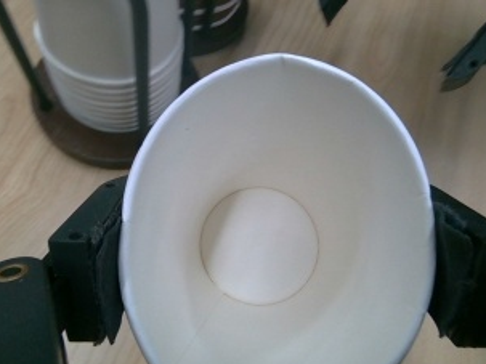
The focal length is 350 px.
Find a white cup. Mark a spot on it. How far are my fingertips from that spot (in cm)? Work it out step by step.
Where the fingertips would meet: pixel (258, 198), depth ~ 11.2 cm
White cup: pixel (276, 233), depth ~ 12.1 cm
Forward = object depth - fingertip depth = 12.1 - 11.2 = 0.9 cm
Right of the fingertips ~ 0.7 cm
Down from the fingertips ~ 1.2 cm
Distance = sqrt(forward**2 + right**2 + down**2) = sqrt(0.9**2 + 0.7**2 + 1.2**2) = 1.7 cm
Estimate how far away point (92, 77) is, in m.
0.169
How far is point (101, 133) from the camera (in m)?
0.209
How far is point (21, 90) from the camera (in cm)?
22.5
